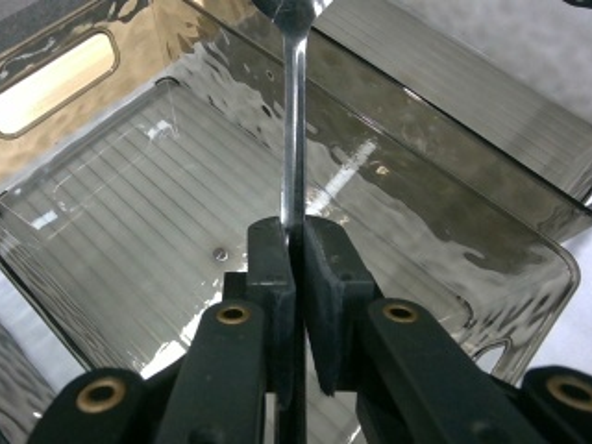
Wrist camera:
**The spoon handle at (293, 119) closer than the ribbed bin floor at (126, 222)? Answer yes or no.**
yes

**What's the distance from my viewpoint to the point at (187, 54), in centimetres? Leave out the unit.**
25.6

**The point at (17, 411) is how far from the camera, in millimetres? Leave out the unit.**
138

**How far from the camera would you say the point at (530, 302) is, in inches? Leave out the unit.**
6.9

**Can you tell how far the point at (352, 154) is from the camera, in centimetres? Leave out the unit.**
21.2

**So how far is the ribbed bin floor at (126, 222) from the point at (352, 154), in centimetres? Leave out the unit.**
13.7

